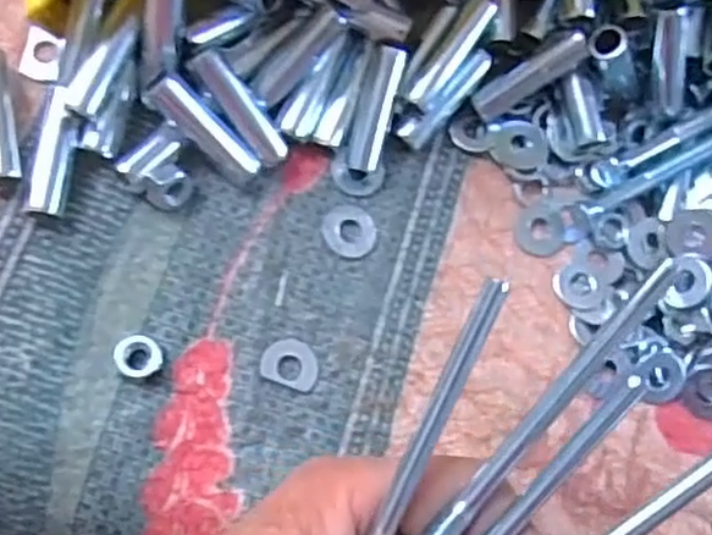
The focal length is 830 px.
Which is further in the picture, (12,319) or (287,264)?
(287,264)

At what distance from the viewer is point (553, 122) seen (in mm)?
302

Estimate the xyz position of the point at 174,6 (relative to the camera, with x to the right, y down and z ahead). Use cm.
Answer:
(-5.5, -7.9, 25.3)

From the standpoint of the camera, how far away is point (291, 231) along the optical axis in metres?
0.28

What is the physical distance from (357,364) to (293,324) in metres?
0.03

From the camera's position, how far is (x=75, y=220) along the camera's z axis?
0.863ft

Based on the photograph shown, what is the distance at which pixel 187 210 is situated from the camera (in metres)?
0.27

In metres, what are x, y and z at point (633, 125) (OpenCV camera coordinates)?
(0.101, -0.052, 0.303)

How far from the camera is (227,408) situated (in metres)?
0.26

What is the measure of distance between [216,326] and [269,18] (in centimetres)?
10.4

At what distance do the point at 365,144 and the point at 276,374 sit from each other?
8.3cm

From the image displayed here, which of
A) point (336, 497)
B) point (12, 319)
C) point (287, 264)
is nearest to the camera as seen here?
point (336, 497)

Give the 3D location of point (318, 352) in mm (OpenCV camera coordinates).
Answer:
(-12, 28, 270)

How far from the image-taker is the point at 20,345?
248 mm

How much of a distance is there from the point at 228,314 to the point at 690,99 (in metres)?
0.18

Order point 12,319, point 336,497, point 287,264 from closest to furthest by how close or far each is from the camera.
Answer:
point 336,497 < point 12,319 < point 287,264

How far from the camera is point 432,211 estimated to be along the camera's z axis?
29.3 centimetres

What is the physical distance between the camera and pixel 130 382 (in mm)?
254

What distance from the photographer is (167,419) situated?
254 mm

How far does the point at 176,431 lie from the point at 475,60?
0.16m

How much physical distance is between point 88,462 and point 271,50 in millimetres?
144

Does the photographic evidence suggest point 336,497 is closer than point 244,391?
Yes
